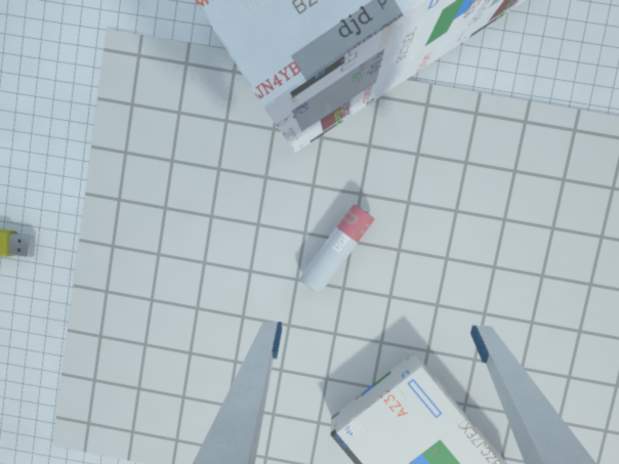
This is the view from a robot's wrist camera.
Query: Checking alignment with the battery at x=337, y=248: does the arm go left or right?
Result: The battery at x=337, y=248? left.
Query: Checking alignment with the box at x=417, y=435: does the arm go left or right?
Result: The box at x=417, y=435? right.
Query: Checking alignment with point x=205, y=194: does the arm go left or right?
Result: Point x=205, y=194? left.
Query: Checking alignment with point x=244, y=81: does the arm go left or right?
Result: Point x=244, y=81? left.
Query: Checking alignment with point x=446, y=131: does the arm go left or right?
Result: Point x=446, y=131? right.
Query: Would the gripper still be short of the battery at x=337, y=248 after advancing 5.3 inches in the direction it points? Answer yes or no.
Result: No
